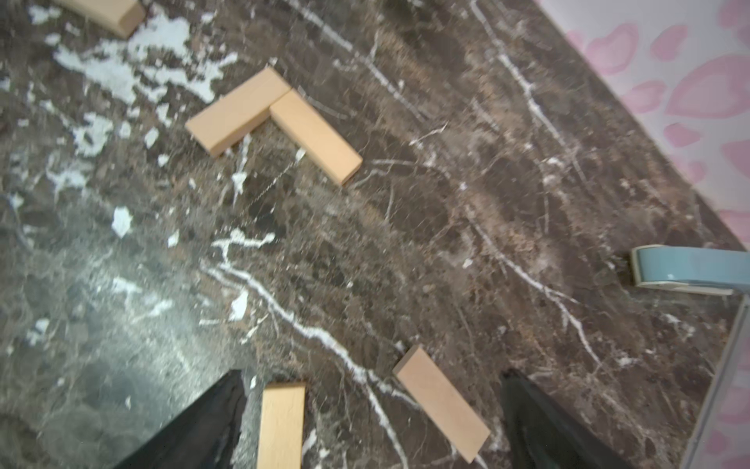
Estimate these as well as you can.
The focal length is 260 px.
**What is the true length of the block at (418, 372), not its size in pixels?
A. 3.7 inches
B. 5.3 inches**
A

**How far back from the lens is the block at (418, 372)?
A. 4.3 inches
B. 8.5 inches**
B

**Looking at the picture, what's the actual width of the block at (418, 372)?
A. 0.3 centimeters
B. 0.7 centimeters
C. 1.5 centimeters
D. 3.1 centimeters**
D

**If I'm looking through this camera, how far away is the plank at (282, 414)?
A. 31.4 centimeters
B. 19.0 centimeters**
B

